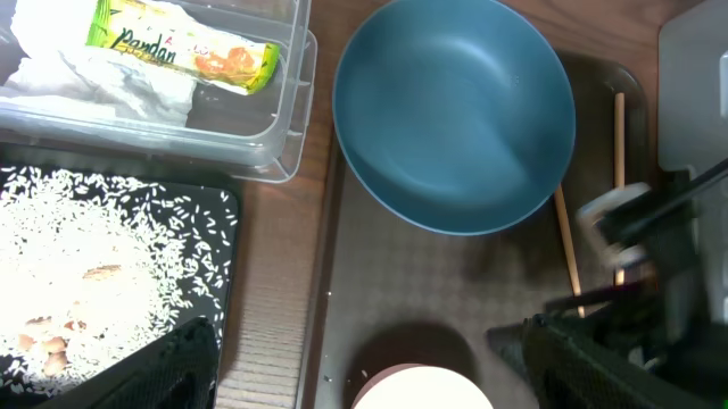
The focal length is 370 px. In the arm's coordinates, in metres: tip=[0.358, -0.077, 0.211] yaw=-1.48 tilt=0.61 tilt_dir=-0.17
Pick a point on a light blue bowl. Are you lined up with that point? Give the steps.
Light blue bowl: at (456, 118)
Spot straight below the gripper: (319, 280)
Error right in the picture ≈ 0.121 m
Error up in the picture ≈ 0.147 m
Picture right, in the arm's axes = (cos(yaw), sin(yaw)) = (cos(-1.48), sin(-1.48)) = (0.091, -0.996)
Picture up, in the arm's axes = (-sin(yaw), cos(yaw)) = (0.996, 0.091)
Move = error right * picture right + error up * picture up = 0.121 * (0.091, -0.996) + 0.147 * (0.996, 0.091) = (0.157, -0.107) m
New position = tip + move = (0.358, -0.077) + (0.157, -0.107) = (0.515, -0.184) m
Distance to move = sqrt(0.157^2 + (-0.107)^2) = 0.190 m
Lined up (within 0.02 m)? 0.190 >= 0.02, so no
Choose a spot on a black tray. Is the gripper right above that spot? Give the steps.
Black tray: at (418, 288)
Spot straight below the gripper: (319, 280)
Error right in the picture ≈ 0.085 m
Error up in the picture ≈ -0.007 m
Picture right, in the arm's axes = (cos(yaw), sin(yaw)) = (cos(-1.48), sin(-1.48)) = (0.091, -0.996)
Picture up, in the arm's axes = (-sin(yaw), cos(yaw)) = (0.996, 0.091)
Move = error right * picture right + error up * picture up = 0.085 * (0.091, -0.996) + (-0.007) * (0.996, 0.091) = (0.001, -0.085) m
New position = tip + move = (0.358, -0.077) + (0.001, -0.085) = (0.359, -0.162) m
Distance to move = sqrt(0.001^2 + (-0.085)^2) = 0.085 m
Lined up (within 0.02 m)? 0.085 >= 0.02, so no
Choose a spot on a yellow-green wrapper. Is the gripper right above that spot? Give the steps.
Yellow-green wrapper: at (148, 28)
Spot straight below the gripper: (319, 280)
Error right in the picture ≈ -0.140 m
Error up in the picture ≈ 0.194 m
Picture right, in the arm's axes = (cos(yaw), sin(yaw)) = (cos(-1.48), sin(-1.48)) = (0.091, -0.996)
Picture up, in the arm's axes = (-sin(yaw), cos(yaw)) = (0.996, 0.091)
Move = error right * picture right + error up * picture up = -0.140 * (0.091, -0.996) + 0.194 * (0.996, 0.091) = (0.180, 0.157) m
New position = tip + move = (0.358, -0.077) + (0.180, 0.157) = (0.538, 0.080) m
Distance to move = sqrt(0.180^2 + 0.157^2) = 0.239 m
Lined up (within 0.02 m)? 0.239 >= 0.02, so no
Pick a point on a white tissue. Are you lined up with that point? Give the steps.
White tissue: at (76, 80)
Spot straight below the gripper: (319, 280)
Error right in the picture ≈ -0.183 m
Error up in the picture ≈ 0.145 m
Picture right, in the arm's axes = (cos(yaw), sin(yaw)) = (cos(-1.48), sin(-1.48)) = (0.091, -0.996)
Picture up, in the arm's axes = (-sin(yaw), cos(yaw)) = (0.996, 0.091)
Move = error right * picture right + error up * picture up = -0.183 * (0.091, -0.996) + 0.145 * (0.996, 0.091) = (0.128, 0.195) m
New position = tip + move = (0.358, -0.077) + (0.128, 0.195) = (0.486, 0.118) m
Distance to move = sqrt(0.128^2 + 0.195^2) = 0.233 m
Lined up (within 0.02 m)? 0.233 >= 0.02, so no
